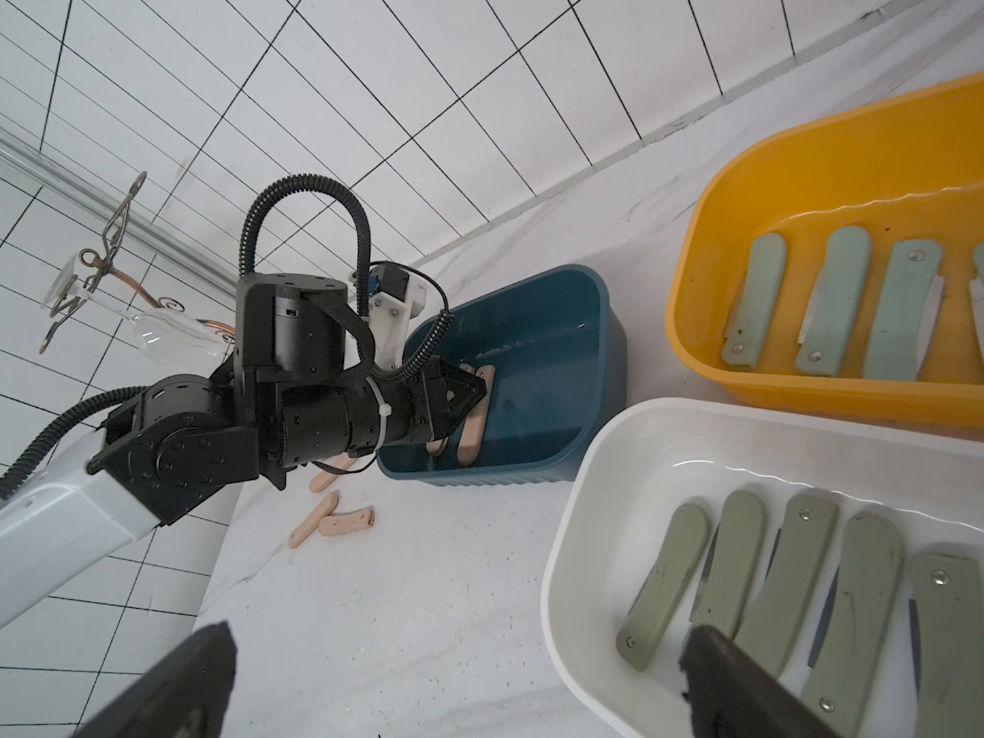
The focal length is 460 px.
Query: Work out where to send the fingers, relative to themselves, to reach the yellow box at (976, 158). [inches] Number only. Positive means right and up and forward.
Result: [11.1, 3.2, 8.5]
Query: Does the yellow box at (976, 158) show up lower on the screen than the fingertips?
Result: no
